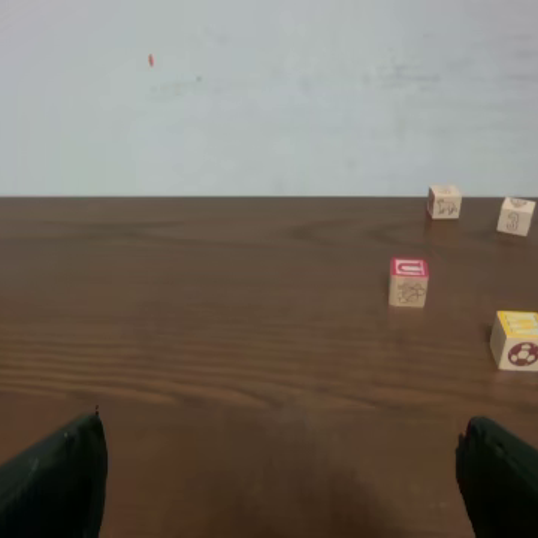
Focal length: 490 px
1. How far forward must the end effector still travel before its fingertips draw level with the ladybird block at (520, 341)? Reply in plain English.
Roughly 20.3 cm.
2. Relative to the gripper, how far over to the left or right is the ladybird block at (520, 341)? Reply in plain English.
That's 16.2 cm right.
